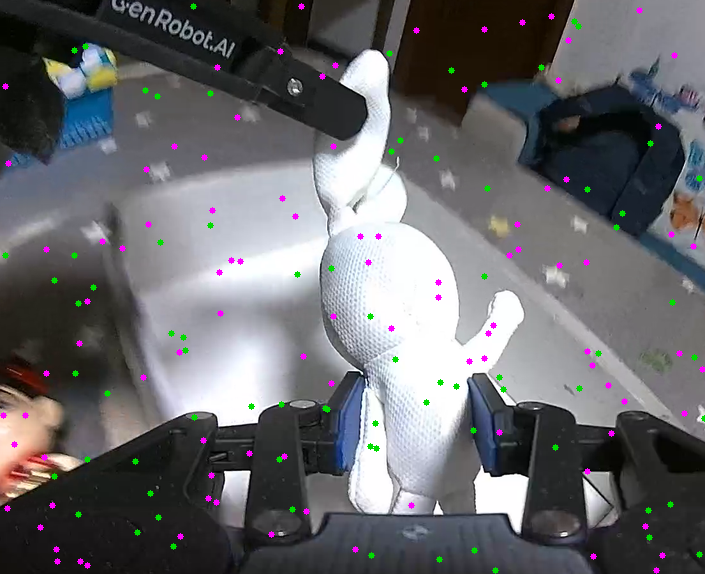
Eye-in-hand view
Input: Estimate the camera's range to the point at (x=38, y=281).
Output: About 286mm.
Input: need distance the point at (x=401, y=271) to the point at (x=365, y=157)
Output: Somewhere around 48mm.
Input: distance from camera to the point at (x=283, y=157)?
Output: It's about 458mm away.
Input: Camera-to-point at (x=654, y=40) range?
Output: About 1380mm.
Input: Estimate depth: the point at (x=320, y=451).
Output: Approximately 96mm.
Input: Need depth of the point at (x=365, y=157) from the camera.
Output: Close to 162mm.
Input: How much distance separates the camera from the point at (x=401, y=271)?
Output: Approximately 139mm.
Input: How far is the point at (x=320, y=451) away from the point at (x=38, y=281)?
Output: Looks like 293mm.
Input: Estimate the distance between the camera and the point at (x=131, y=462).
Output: 72mm from the camera.
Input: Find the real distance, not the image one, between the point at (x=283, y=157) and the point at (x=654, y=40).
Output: Just about 1736mm.
